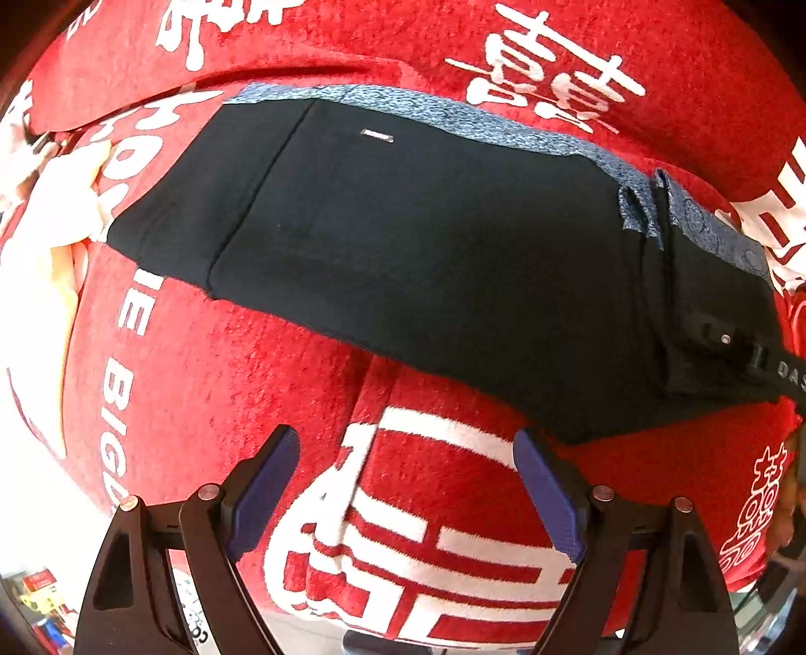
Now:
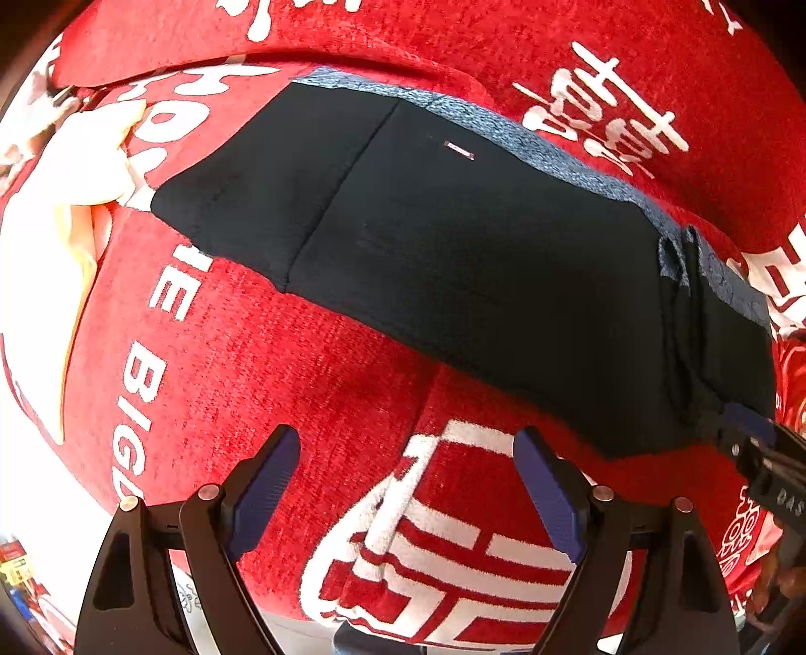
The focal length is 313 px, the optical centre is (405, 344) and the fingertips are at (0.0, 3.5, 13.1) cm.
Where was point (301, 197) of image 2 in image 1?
[222, 211]
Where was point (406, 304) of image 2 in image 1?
[322, 297]
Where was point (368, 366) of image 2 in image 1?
[296, 359]
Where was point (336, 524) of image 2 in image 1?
[284, 515]
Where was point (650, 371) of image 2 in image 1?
[619, 339]
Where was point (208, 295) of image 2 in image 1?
[160, 310]
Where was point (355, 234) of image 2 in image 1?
[271, 237]
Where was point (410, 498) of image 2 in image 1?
[354, 488]
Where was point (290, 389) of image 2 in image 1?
[229, 386]
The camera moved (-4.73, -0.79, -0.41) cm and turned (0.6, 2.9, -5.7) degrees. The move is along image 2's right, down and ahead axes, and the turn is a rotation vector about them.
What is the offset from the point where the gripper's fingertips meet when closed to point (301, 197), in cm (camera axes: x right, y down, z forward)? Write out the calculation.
In image 1: (222, 211)
Lens distortion: too large to triangulate
Depth by eye ~ 13.7 cm
Right of the camera ~ -5.1 cm
Down from the camera ~ -7.2 cm
From the fingertips = (right, down, depth) - fingertips = (-5.1, -7.2, 13.7) - (0.0, 3.5, 13.1) = (-5.1, -10.7, 0.6) cm
Between the fingers? no
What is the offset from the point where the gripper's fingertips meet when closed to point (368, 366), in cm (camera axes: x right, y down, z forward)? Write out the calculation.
In image 1: (296, 359)
Lens distortion: small
With the camera's turn undone = (296, 359) rotated by (-0.6, -2.9, 5.7) degrees = (277, 351)
Shift in x = 277 - 368 = -91 px
Pixels from centre = 277 - 405 = -128 px
Depth = (focal length * move right - pixels from centre * move ahead) / shift = (313 * (-4.73) - (-128) * (-0.41)) / (-91) = (-1480.49 - 52.48) / (-91) = -1532.97 / (-91) = 16.8 cm
Right of the camera = (x - centre x) * depth / focal length = (368 - 405) * 16.8 / 313 = -2.0 cm
Down from the camera = (y - centre y) * depth / focal length = (366 - 344) * 16.8 / 313 = 1.2 cm
From the fingertips = (right, down, depth) - fingertips = (-2.0, 1.2, 16.8) - (0.0, 3.5, 13.1) = (-2.0, -2.3, 3.7) cm
Between the fingers? no
